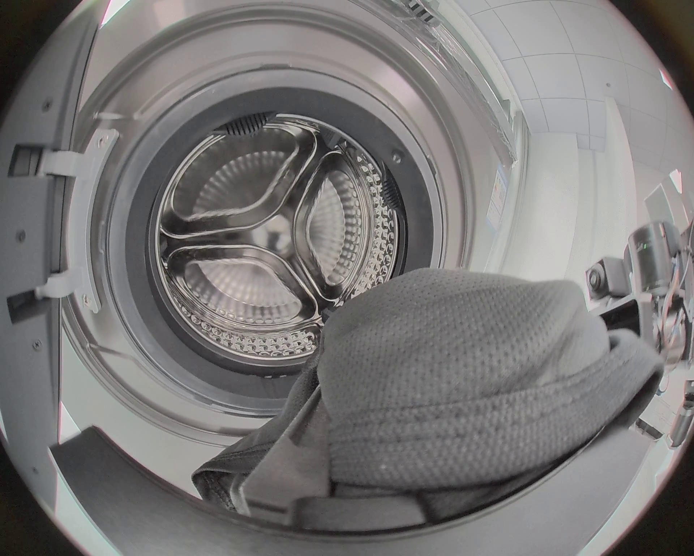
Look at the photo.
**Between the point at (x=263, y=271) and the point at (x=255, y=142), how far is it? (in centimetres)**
28.4

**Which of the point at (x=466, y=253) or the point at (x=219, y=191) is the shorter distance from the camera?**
point at (x=466, y=253)

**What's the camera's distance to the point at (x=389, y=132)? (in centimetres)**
13.7

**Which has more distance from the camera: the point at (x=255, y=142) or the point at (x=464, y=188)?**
point at (x=255, y=142)

